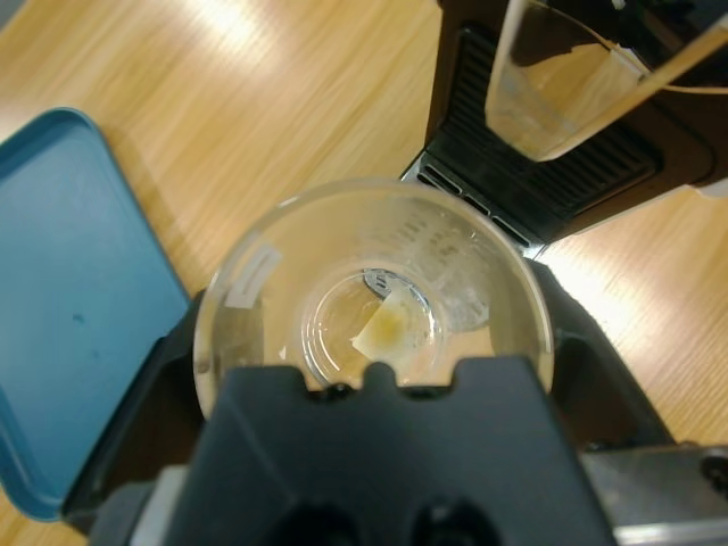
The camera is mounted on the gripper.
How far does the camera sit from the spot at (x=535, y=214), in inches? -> ~6.3 inches.
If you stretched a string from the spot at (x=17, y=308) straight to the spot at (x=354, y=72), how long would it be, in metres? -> ~0.269 metres.
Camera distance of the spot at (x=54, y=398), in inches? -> ~8.4 inches.
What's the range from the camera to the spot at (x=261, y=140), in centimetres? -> ~21.2 centimetres.
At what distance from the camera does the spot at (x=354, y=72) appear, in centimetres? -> ~21.0 centimetres.
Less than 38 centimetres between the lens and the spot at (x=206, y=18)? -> Yes.
